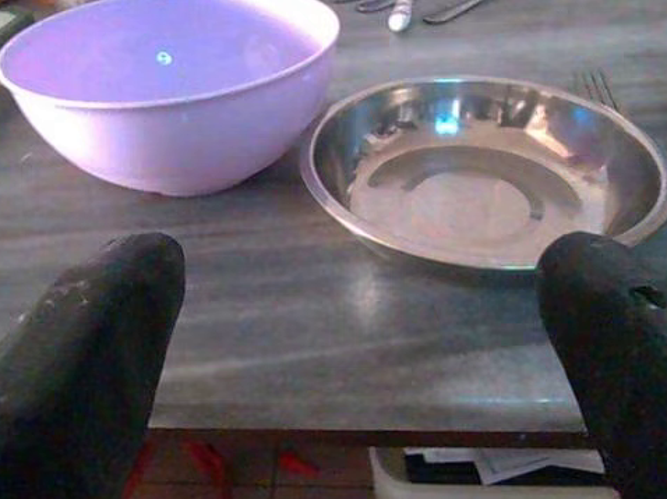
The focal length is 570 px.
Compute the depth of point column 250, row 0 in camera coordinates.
280 millimetres

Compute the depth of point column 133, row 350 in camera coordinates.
78 millimetres

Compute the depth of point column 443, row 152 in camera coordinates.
257 millimetres

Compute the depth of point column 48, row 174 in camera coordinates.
267 millimetres

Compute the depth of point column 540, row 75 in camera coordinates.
336 millimetres

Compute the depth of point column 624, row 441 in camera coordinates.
76 millimetres

